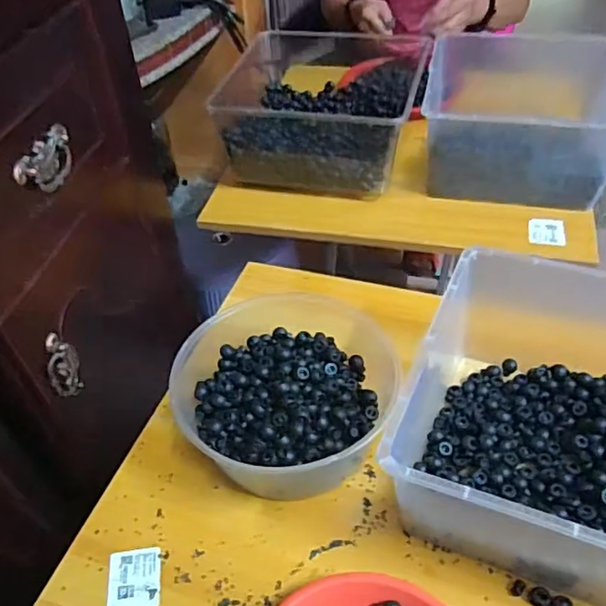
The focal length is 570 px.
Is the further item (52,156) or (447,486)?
(52,156)

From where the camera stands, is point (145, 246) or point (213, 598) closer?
point (213, 598)

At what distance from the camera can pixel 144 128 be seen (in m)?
0.742

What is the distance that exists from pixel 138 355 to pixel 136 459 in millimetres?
221

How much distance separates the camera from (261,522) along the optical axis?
54.9 centimetres

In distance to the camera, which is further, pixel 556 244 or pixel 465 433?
pixel 556 244

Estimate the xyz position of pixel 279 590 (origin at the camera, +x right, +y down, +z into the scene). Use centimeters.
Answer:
(-2.1, 26.9, 49.5)

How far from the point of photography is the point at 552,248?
0.853 meters

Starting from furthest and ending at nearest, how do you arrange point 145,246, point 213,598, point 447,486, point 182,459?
point 145,246 → point 182,459 → point 213,598 → point 447,486

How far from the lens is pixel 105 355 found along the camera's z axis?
28.32 inches

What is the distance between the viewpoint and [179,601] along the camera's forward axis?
19.33 inches

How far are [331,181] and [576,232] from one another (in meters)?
0.365

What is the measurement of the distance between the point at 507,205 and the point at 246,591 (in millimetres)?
660

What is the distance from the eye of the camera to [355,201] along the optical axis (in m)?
0.962

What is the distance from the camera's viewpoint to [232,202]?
949 mm

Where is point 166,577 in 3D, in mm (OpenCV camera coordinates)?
(-131, 264, 508)

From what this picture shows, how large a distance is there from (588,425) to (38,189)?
0.596 m

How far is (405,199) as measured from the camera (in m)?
0.944

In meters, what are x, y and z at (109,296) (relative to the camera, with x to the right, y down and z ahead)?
(-0.239, -0.002, 0.707)

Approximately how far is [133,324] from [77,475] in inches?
8.35

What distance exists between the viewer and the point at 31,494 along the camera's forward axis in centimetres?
64.2

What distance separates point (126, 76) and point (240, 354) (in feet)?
1.127

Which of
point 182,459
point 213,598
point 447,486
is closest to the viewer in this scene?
point 447,486
